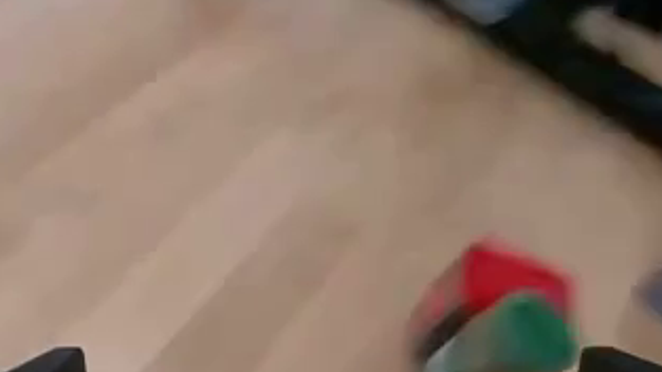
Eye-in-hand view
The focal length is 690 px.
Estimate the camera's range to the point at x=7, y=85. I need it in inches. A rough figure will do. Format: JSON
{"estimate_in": 18}
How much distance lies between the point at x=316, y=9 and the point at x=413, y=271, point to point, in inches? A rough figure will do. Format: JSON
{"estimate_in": 11}
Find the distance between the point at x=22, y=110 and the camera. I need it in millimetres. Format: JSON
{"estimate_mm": 445}
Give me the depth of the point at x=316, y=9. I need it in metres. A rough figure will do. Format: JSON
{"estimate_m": 0.62}
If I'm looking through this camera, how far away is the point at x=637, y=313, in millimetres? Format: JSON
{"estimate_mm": 515}
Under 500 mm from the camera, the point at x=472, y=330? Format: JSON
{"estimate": true}
